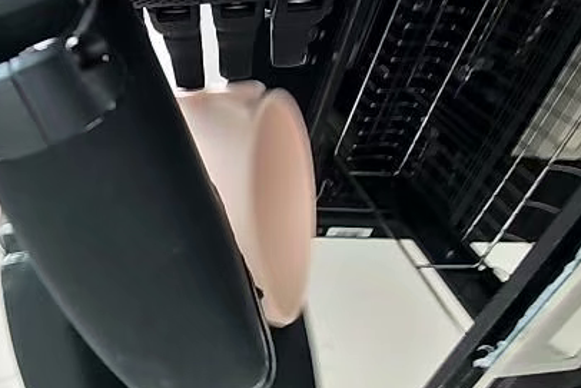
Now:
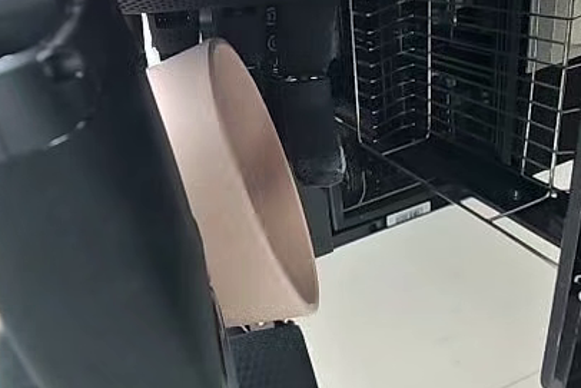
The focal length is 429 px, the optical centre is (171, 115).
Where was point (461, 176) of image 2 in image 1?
[409, 218]
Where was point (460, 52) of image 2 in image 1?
[460, 109]
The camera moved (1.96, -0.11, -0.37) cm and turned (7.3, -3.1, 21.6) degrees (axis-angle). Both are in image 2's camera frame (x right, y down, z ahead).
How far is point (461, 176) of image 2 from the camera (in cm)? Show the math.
Same point in image 1: (409, 218)
Lens distortion: small
Without the rotation = (409, 218) rotated by (-7.3, 3.1, -21.6) degrees = (480, 174)
Parallax in x = 480 − 461 = 19 px
Pixels from centre = 480 − 171 = 309 px
Depth = (focal length × move right − pixels from centre × move ahead) / parallax = (429 × 1.96 − 309 × (-0.37)) / 19 = (840.84 − (-114.33)) / 19 = 955.17 / 19 = 50.3 cm
